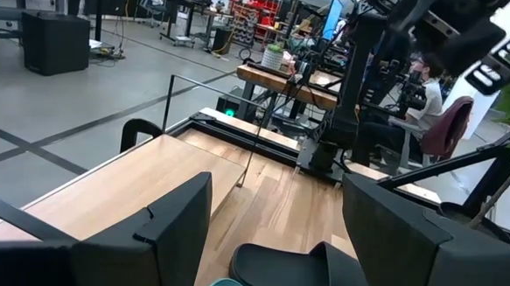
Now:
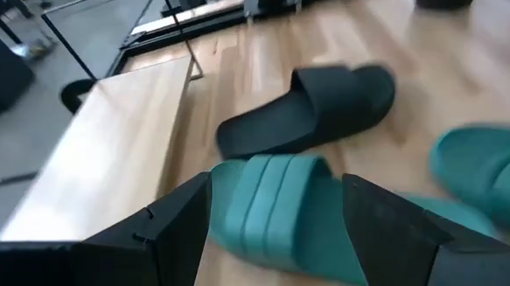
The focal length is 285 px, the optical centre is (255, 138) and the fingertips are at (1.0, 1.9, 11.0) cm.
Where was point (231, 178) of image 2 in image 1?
out of view
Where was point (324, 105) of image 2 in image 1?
out of view
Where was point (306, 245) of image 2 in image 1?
out of view
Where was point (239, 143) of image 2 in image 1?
[248, 271]
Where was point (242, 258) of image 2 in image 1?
out of view
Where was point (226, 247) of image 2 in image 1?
out of view
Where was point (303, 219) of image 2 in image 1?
out of view
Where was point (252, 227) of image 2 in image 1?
out of view
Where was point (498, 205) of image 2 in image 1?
out of view
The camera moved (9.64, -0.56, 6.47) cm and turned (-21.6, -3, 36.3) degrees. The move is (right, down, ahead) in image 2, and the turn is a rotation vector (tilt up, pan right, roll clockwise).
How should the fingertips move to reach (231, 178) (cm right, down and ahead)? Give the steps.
In image 1: out of view, so can't triangulate
Estimated depth ≈ 31.3 cm
Right of the camera = (x - centre x) × depth / focal length = (231 - 255) × 31.3 / 285 = -2.6 cm
Down from the camera = (y - centre y) × depth / focal length = (178 - 138) × 31.3 / 285 = 4.4 cm
From the fingertips = (right, down, depth) - fingertips = (-2.6, 4.4, 31.3) - (1.0, 1.9, 11.0) = (-3.6, 2.5, 20.3) cm
Between the fingers? no
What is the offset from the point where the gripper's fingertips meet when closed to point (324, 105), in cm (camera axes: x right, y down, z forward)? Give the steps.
In image 1: out of view, so can't triangulate
Estimated depth ≈ 31.6 cm
Right of the camera = (x - centre x) × depth / focal length = (324 - 255) × 31.6 / 285 = 7.7 cm
Down from the camera = (y - centre y) × depth / focal length = (105 - 138) × 31.6 / 285 = -3.7 cm
From the fingertips = (right, down, depth) - fingertips = (7.7, -3.7, 31.6) - (1.0, 1.9, 11.0) = (6.7, -5.6, 20.6) cm
Between the fingers? no
